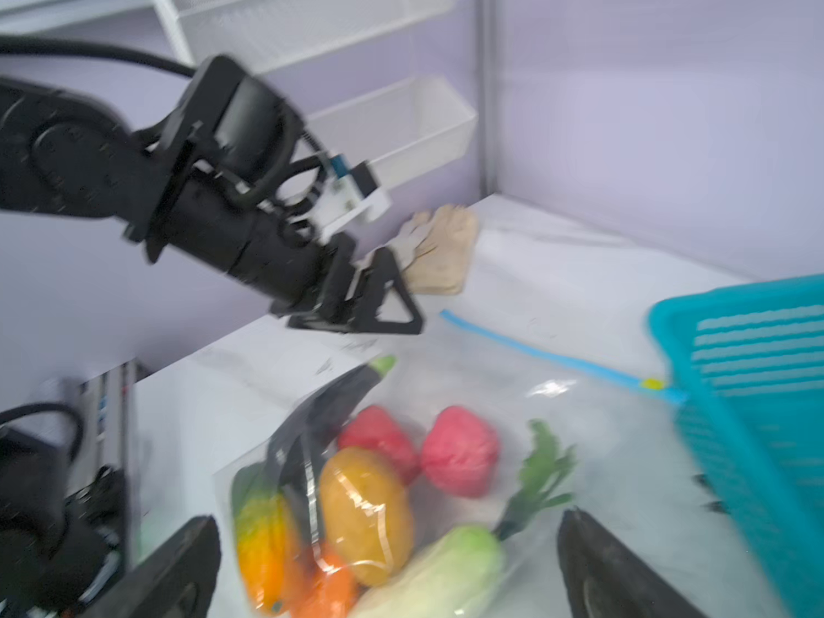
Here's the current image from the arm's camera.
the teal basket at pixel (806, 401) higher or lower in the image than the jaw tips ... higher
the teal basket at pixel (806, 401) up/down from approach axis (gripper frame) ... 11.5 cm down
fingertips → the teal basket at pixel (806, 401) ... 42.7 cm
